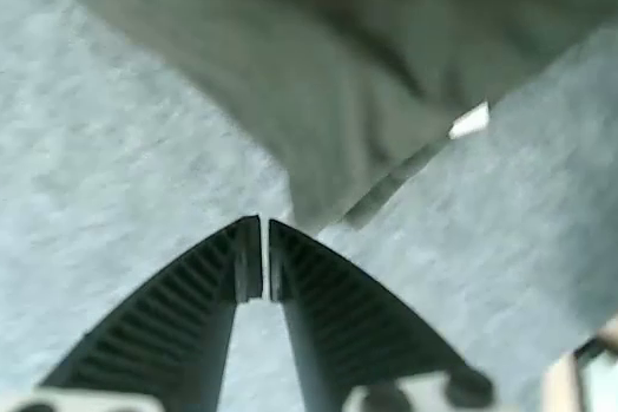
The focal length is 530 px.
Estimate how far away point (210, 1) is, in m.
0.211
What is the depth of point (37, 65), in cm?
22.7
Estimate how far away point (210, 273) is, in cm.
11.1
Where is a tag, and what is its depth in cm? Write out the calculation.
Pixel: (468, 122)
Endpoints: (448, 136), (489, 112)
Apparent span = √((489 - 448)² + (136 - 112)²) = 48 px
Actual span ≈ 1.8 cm
Depth = focal length × actual span / apparent span = 530 × 1.8 / 48 = 19.9 cm
